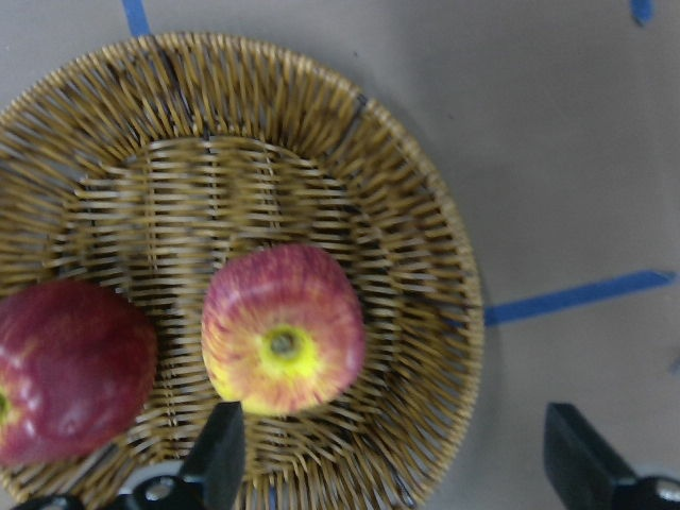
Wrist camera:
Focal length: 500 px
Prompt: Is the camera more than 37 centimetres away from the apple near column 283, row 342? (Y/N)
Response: N.

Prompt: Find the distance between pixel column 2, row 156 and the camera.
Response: 23 centimetres.

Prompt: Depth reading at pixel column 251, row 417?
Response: 28 centimetres.

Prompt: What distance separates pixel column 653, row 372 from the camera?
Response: 26 centimetres.

